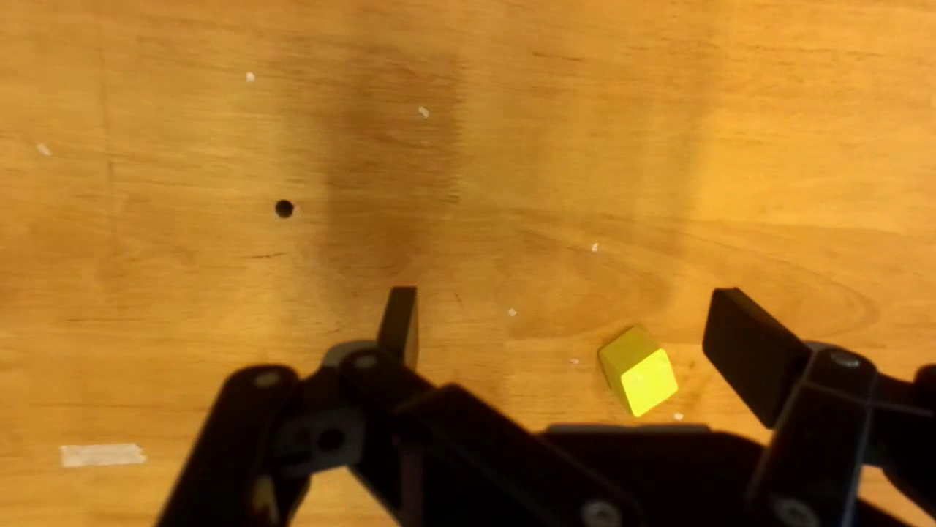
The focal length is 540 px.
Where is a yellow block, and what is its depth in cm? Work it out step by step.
Position in the image: (635, 361)
Edges: (616, 339), (661, 402)
Span in the image = √((661 − 616)² + (402 − 339)²) = 77 px
Real span ≈ 4.3 cm
Depth = focal length × real span ÷ span in the image = 540 × 4.3 ÷ 77 = 30.2 cm
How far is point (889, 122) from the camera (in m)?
0.308
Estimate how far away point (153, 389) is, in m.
0.289
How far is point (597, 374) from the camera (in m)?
0.326
